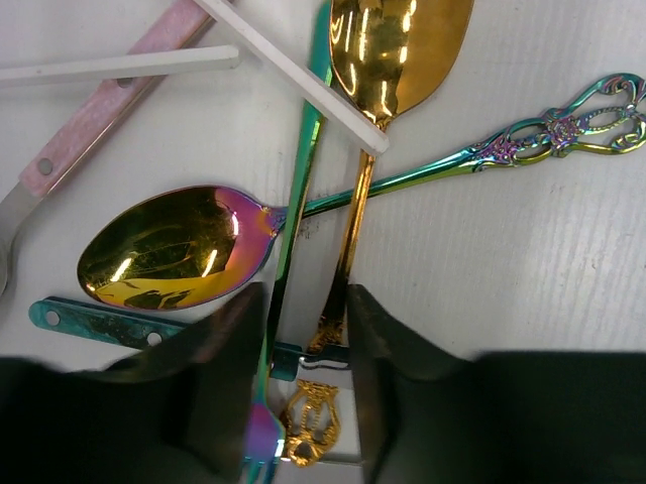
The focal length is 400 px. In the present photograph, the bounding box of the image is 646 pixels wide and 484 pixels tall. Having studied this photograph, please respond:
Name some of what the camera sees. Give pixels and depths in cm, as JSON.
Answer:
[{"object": "gold spoon", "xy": [394, 50], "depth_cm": 12.5}, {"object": "rainbow spoon", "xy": [173, 248], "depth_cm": 13.2}, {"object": "white stick", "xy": [292, 76], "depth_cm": 12.9}, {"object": "thin green handle", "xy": [298, 171], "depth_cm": 14.1}]

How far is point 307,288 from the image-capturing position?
6.02 inches

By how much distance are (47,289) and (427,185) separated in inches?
6.39

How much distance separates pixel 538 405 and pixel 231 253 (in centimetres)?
11.6

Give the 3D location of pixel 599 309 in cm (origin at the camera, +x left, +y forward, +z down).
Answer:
(-10.1, 14.1, 2.2)

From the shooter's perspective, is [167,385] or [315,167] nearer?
[167,385]

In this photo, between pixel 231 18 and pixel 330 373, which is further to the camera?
pixel 330 373

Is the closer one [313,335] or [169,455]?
[169,455]

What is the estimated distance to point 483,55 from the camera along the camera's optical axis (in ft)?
0.431

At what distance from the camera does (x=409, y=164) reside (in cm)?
14.0

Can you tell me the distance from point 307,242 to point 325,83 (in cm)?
5.7

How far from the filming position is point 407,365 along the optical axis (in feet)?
0.240

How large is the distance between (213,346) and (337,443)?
0.329 feet

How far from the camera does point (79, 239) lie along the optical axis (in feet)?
0.529

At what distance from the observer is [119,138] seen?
15.2 cm

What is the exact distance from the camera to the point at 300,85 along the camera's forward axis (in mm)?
129

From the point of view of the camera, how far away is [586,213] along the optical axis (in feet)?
0.445

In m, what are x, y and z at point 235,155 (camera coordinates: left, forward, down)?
(0.031, 0.148, -0.035)
